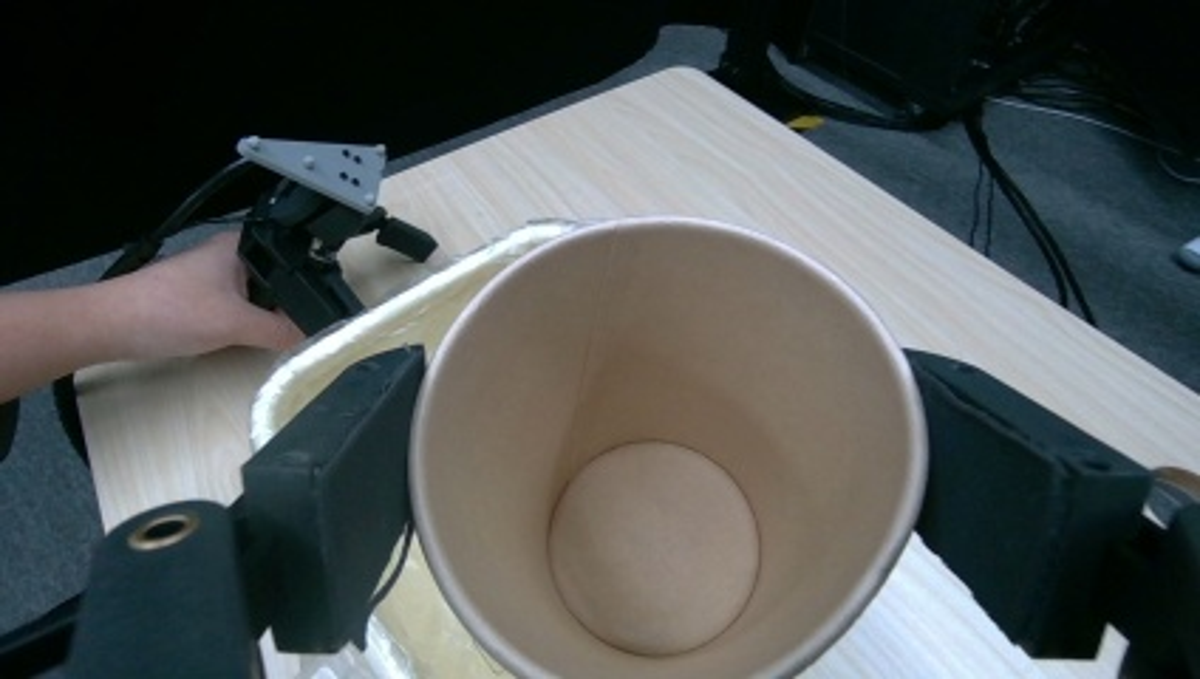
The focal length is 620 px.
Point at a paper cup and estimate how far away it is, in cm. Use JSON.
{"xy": [666, 454], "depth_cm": 16.2}
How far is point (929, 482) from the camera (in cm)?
8.4
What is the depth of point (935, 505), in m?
0.083
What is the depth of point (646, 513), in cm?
15.3
